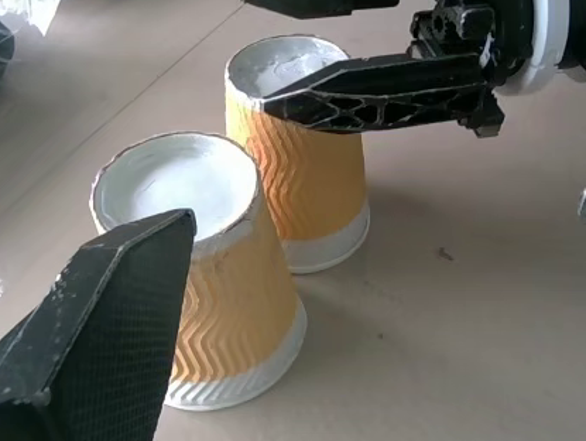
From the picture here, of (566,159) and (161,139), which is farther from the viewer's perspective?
(566,159)

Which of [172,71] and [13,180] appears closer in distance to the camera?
[13,180]

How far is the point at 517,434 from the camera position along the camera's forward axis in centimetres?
19.8

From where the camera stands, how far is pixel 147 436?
0.080 m

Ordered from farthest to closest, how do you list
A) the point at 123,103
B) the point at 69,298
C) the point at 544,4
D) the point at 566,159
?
the point at 123,103, the point at 566,159, the point at 544,4, the point at 69,298

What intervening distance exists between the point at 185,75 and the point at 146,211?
0.209m

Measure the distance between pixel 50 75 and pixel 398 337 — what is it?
281mm

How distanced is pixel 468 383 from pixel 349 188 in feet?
0.298

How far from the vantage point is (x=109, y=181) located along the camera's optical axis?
18.3cm

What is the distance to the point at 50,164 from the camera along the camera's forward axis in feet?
1.021

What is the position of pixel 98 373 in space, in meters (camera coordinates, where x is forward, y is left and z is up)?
(0.067, 0.022, -0.018)

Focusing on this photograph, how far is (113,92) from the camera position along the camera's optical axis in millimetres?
354

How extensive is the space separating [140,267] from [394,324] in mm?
170

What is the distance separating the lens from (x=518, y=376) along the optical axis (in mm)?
213

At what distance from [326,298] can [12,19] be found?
0.271 metres

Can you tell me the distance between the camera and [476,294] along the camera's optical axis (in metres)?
0.239

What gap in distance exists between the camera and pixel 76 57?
0.383 m

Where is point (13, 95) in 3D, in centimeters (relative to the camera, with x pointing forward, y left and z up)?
(35.5, 17.1, 7.7)

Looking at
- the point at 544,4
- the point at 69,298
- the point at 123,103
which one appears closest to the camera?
the point at 69,298

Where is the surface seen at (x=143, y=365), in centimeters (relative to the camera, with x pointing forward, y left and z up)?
(7.9, 2.0, -2.0)

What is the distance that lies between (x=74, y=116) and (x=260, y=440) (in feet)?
0.745

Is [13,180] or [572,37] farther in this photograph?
[13,180]

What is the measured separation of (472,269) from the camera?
247 mm
